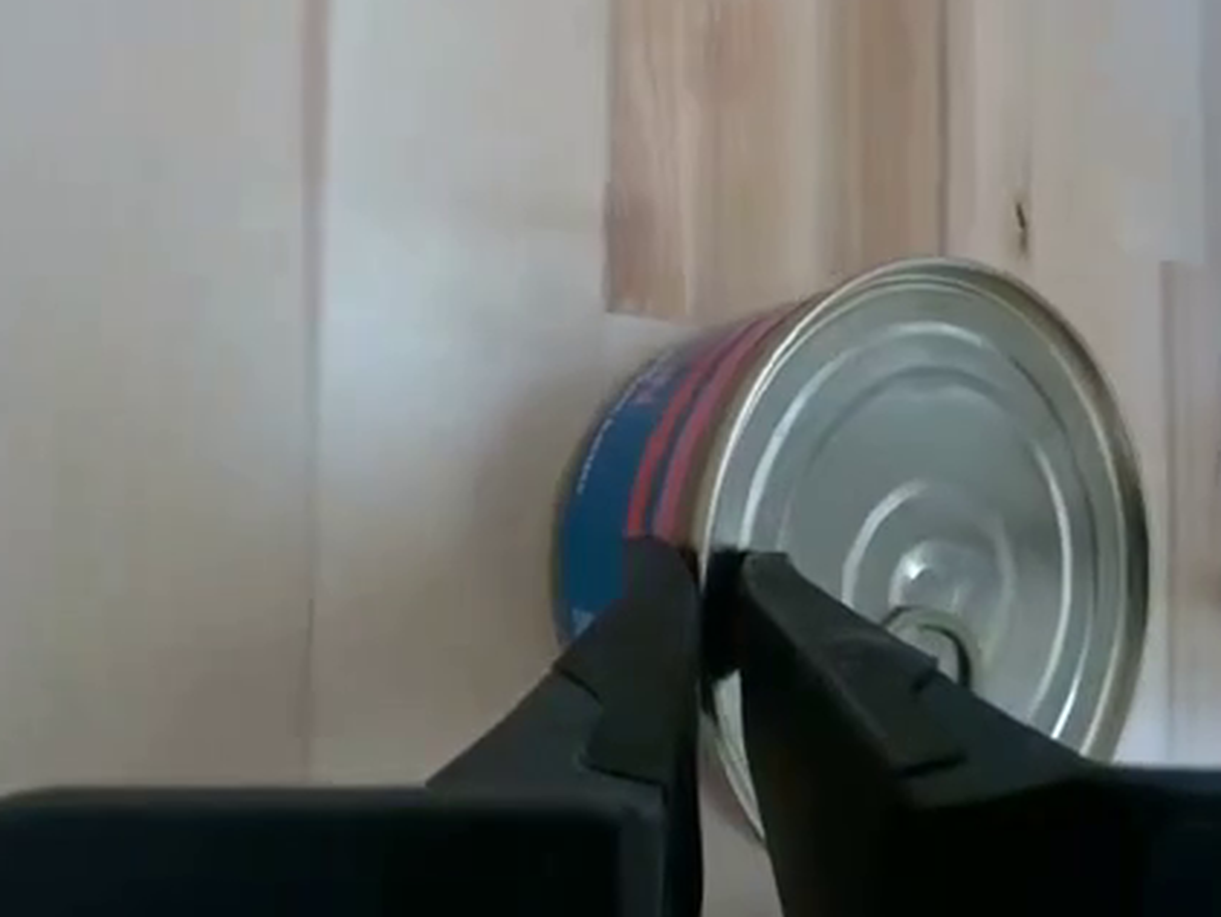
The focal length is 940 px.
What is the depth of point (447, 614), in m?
0.129
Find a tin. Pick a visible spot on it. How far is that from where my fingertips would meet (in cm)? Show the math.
Where the fingertips would meet: at (715, 594), depth ≈ 10.9 cm
Tin: at (878, 435), depth ≈ 12.1 cm
Forward = object depth - fingertip depth = 12.1 - 10.9 = 1.2 cm
Right of the fingertips ≈ 2.2 cm
Down from the fingertips ≈ -1.8 cm
Distance = sqrt(forward^2 + right^2 + down^2) = sqrt(1.2^2 + 2.2^2 + (-1.8)^2) = 3.1 cm
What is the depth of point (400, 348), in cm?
12.7
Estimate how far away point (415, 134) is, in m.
0.129
